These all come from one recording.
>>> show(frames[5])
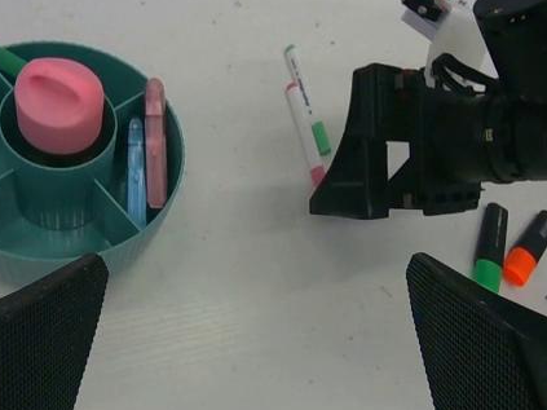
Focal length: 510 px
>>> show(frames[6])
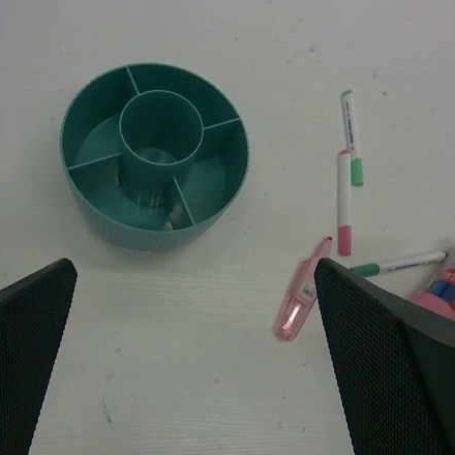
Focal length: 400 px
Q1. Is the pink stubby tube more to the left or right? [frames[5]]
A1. Left

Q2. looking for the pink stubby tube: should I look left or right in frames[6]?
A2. Right

